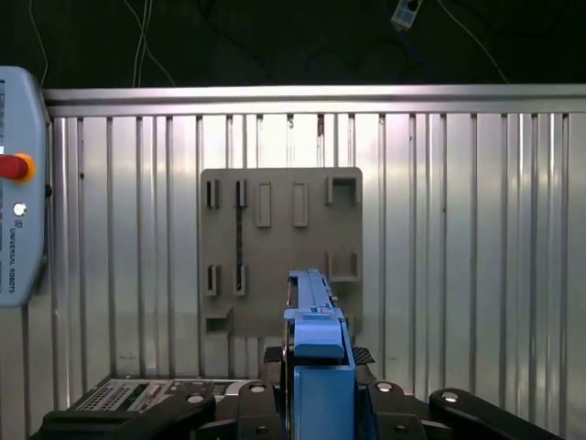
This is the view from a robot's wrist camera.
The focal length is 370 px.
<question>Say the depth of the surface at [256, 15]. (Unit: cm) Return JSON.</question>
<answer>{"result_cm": 130.7}</answer>
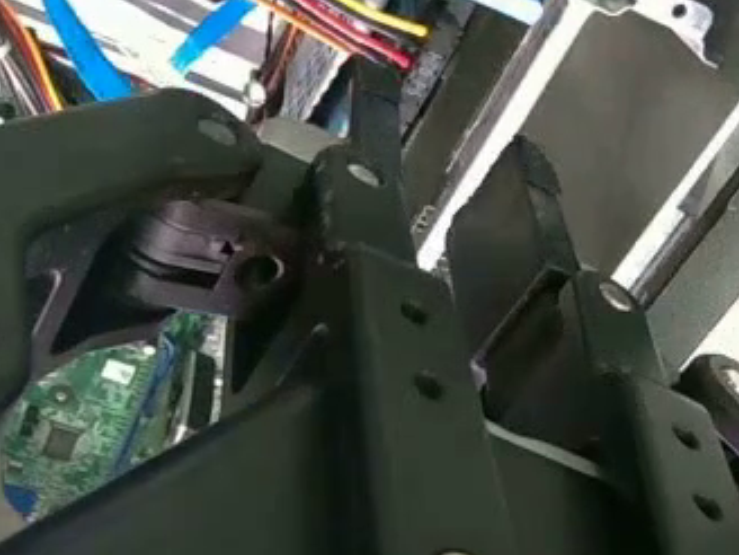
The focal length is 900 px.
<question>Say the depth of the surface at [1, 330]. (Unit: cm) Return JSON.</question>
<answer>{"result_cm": 6.9}</answer>
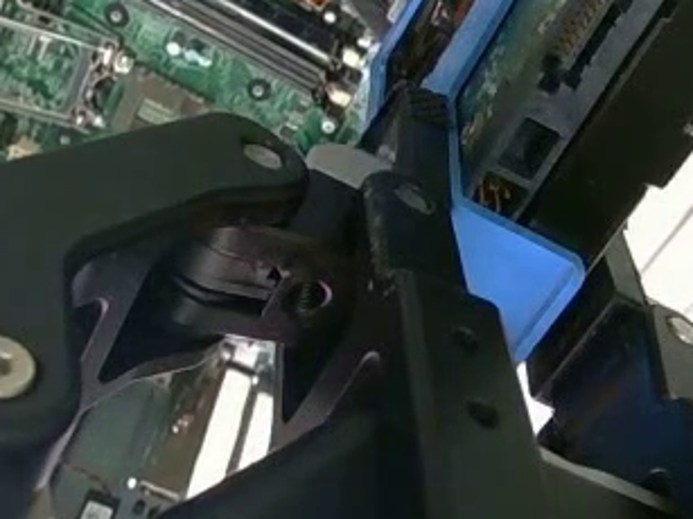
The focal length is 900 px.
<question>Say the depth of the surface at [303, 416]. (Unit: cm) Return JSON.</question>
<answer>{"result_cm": 10.5}</answer>
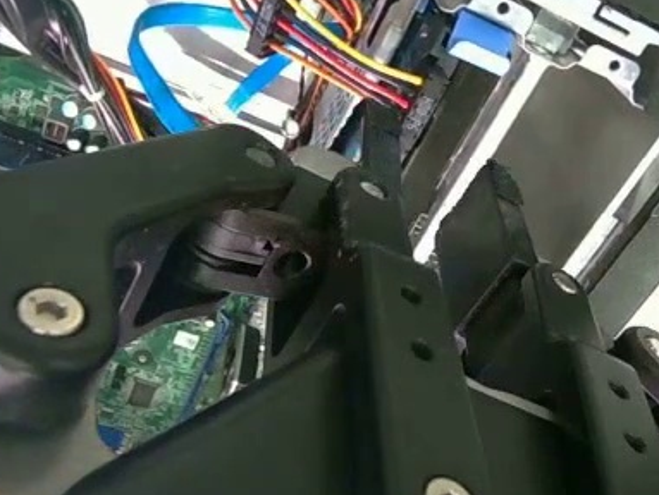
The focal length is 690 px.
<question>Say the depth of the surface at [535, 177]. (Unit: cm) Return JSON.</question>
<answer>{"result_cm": 28.7}</answer>
